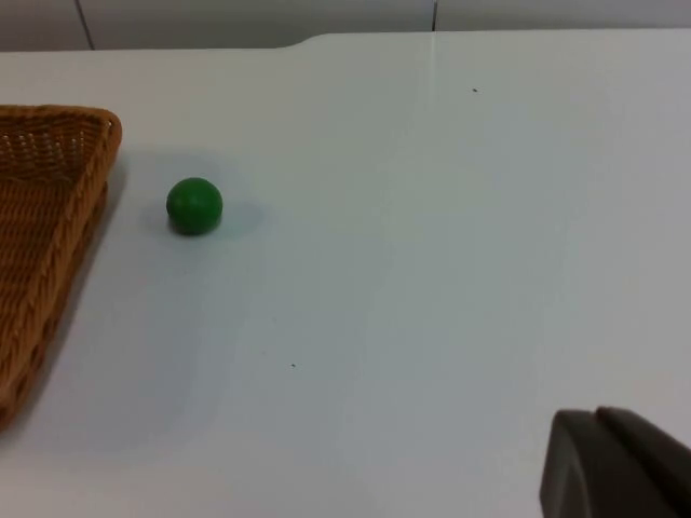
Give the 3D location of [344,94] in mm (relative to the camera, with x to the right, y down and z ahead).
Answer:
(1, -188, 675)

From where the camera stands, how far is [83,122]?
0.565 meters

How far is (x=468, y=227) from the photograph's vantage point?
0.546m

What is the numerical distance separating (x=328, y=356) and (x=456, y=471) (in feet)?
0.382

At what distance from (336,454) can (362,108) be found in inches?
14.71

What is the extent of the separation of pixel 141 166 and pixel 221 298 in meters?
0.180

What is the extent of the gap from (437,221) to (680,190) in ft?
0.701

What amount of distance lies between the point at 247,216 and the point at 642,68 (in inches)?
17.80

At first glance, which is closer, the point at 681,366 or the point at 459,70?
the point at 681,366

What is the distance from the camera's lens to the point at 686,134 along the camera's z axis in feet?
2.046

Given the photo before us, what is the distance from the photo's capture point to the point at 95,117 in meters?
0.561

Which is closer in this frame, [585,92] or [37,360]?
[37,360]

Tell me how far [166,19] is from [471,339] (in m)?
0.549

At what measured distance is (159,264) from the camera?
521mm

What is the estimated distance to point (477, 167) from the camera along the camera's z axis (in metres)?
0.595

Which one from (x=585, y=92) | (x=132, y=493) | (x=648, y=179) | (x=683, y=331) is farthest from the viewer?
(x=585, y=92)

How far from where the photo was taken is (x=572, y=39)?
741 mm

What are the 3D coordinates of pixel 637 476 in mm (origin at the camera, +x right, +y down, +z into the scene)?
(42, 28, 94)

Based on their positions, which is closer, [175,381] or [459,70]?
[175,381]

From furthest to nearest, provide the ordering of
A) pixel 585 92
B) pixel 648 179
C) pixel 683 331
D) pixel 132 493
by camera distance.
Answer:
pixel 585 92 → pixel 648 179 → pixel 683 331 → pixel 132 493

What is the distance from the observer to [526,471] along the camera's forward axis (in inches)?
15.94

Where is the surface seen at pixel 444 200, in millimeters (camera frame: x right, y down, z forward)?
(86, -67, 568)

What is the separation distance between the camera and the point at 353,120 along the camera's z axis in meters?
0.645
